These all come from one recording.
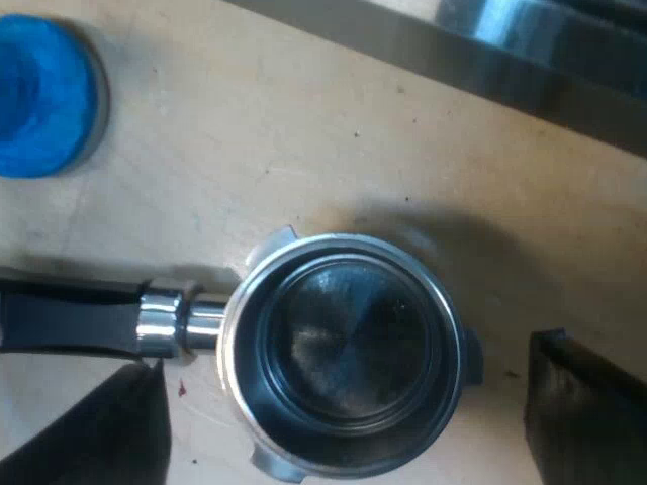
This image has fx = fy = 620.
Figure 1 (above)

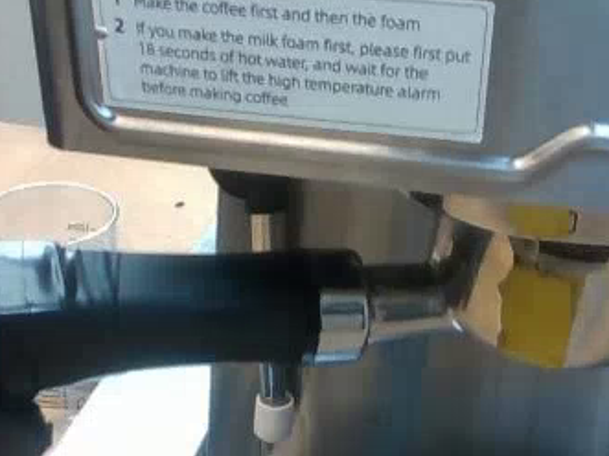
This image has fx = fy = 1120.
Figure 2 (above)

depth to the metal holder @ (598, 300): 239 millimetres
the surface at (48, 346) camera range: 230 millimetres
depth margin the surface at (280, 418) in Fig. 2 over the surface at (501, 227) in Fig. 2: 139 millimetres
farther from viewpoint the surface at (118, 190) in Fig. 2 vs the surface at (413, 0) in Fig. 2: the surface at (118, 190) in Fig. 2
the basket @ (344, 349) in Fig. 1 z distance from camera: 168 millimetres
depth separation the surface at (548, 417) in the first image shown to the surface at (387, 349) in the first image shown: 62 millimetres
